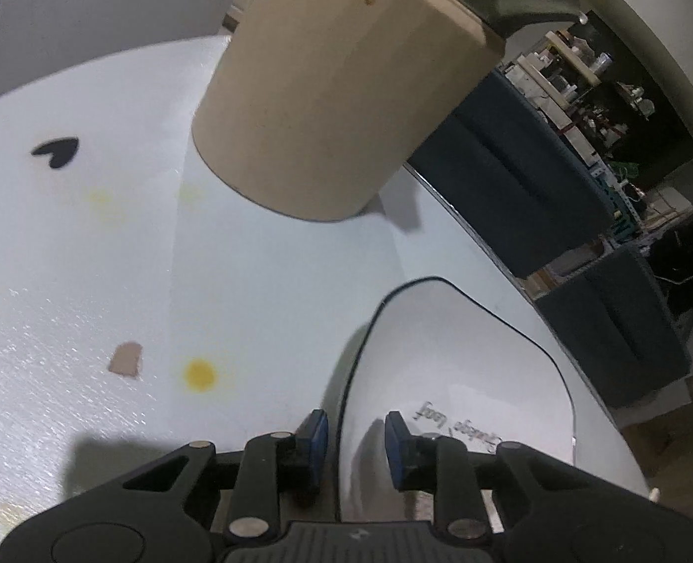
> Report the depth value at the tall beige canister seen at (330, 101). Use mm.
Around 172mm
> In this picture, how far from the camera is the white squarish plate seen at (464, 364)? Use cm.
Around 21.3cm
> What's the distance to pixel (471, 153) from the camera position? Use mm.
Around 638mm
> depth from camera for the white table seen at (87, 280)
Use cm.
Around 15.2cm
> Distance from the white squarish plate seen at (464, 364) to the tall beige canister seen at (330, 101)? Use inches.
Around 6.6in
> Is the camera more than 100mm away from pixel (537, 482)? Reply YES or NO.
NO
